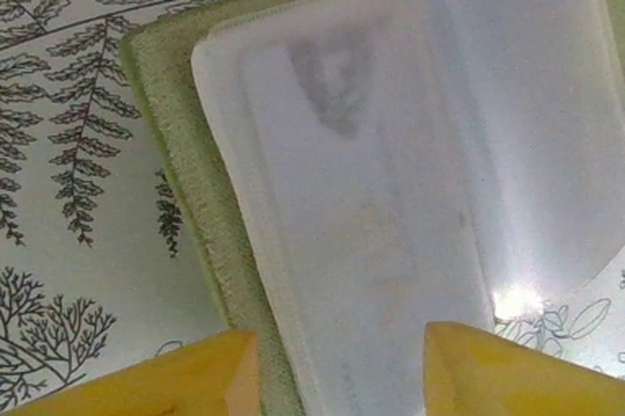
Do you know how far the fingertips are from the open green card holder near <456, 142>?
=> 0.073 m.
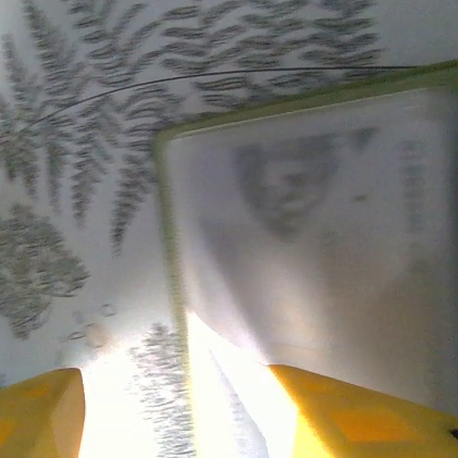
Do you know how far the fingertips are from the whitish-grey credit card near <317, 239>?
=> 0.045 m.
